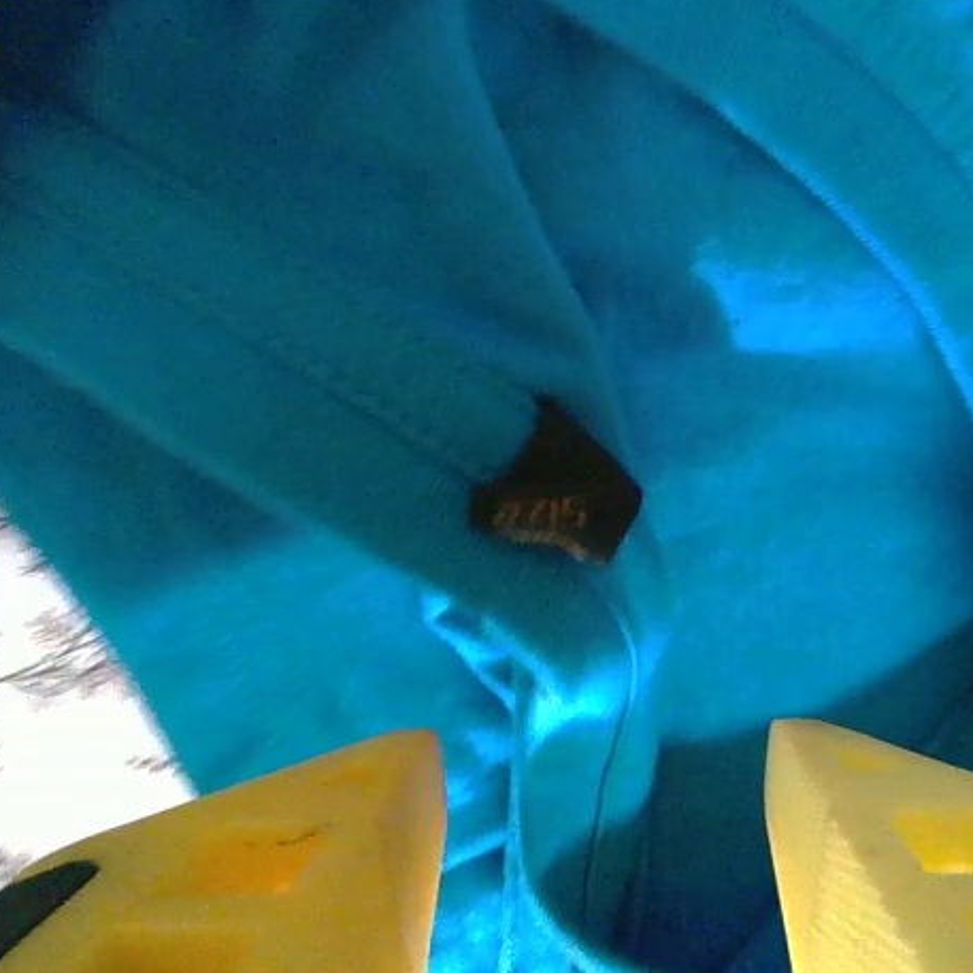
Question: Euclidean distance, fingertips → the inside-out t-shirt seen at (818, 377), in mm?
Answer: roughly 63 mm

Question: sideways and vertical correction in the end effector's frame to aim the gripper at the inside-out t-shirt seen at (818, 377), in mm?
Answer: 31 mm to the right, 30 mm up

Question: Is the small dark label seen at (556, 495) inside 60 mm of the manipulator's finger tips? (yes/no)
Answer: yes

